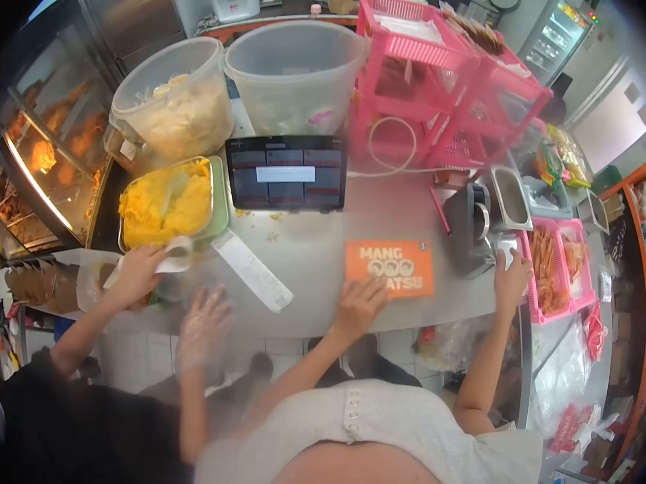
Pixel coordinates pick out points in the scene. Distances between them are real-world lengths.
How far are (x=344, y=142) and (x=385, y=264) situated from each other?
257mm

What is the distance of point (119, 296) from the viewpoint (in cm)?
32.9

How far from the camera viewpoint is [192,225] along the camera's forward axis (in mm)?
474

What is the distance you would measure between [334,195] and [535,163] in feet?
2.089

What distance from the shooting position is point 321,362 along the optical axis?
1.313ft

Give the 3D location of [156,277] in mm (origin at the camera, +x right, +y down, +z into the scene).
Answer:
(-320, 66, 395)

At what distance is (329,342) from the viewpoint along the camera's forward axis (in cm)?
41.0

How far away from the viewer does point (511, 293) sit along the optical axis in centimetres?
31.2

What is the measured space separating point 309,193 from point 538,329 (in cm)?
70.6

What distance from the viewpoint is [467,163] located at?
587 millimetres

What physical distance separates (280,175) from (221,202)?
0.514 feet

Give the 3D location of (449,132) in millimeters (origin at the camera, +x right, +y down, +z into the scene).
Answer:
(277, -247, 461)

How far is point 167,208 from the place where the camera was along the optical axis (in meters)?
0.471

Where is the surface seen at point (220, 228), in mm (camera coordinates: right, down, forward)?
(-224, -30, 514)

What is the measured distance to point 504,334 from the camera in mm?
306

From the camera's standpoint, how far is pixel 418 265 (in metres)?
0.454

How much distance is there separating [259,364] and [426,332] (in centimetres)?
81.9

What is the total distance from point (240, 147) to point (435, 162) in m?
0.457
